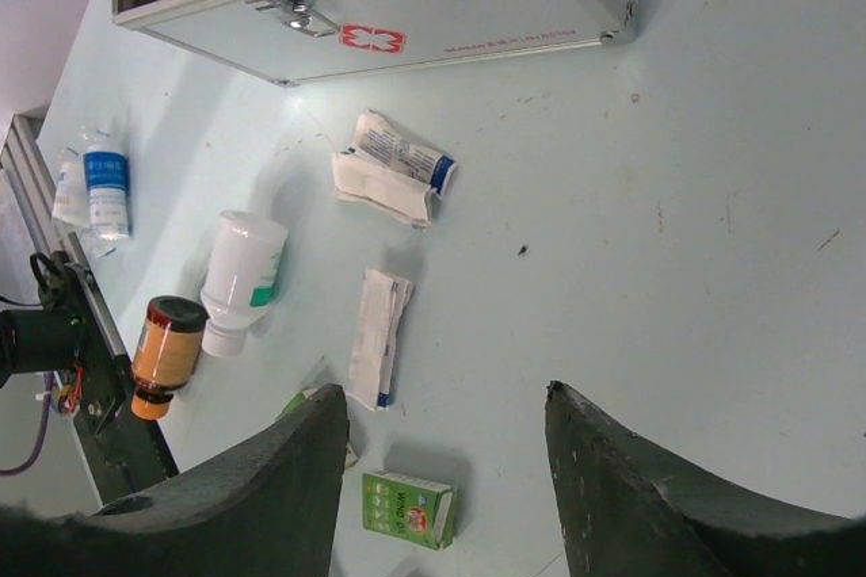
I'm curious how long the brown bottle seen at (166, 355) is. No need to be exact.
approx. 4in

